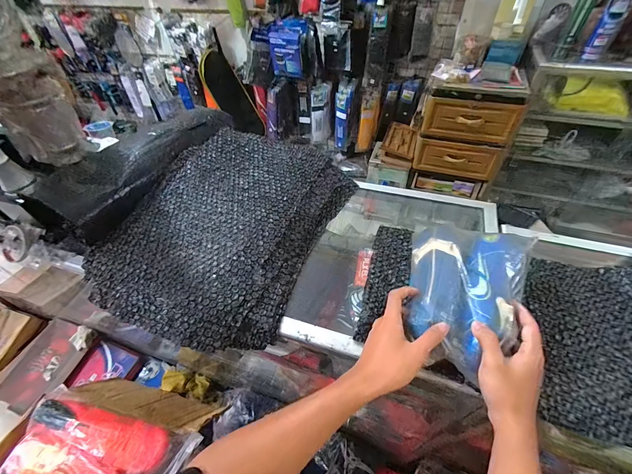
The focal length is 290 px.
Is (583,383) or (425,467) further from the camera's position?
(425,467)

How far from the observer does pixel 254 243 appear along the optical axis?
56.0cm

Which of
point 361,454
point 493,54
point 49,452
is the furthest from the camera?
point 493,54

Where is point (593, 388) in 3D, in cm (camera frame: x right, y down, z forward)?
(40.3, 22.0, 42.5)

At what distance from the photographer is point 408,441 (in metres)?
1.033

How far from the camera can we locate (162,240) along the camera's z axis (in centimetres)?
57.2

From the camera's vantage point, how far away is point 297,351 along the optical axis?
0.611 meters

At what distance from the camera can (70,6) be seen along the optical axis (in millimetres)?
1932

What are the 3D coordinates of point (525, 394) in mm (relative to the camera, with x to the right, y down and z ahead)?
(251, 188, 350)

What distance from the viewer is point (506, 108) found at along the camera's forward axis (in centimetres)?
136.0

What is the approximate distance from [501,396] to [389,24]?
5.896ft

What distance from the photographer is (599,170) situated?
1.525 metres

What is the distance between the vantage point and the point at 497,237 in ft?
1.683

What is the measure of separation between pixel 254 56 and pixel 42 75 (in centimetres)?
138.3

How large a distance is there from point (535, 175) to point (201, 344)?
1.914m

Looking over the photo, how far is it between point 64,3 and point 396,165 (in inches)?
95.67

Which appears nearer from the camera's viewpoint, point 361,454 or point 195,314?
point 195,314

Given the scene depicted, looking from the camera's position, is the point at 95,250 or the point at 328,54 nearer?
the point at 95,250

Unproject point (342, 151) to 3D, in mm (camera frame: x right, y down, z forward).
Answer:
(186, -598, 2047)

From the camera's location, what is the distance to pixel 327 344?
48.8 cm

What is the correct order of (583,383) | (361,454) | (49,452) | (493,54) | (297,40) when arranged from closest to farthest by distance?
(583,383) < (49,452) < (361,454) < (493,54) < (297,40)

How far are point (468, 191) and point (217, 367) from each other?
1599mm

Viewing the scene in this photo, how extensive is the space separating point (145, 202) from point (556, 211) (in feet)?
6.822
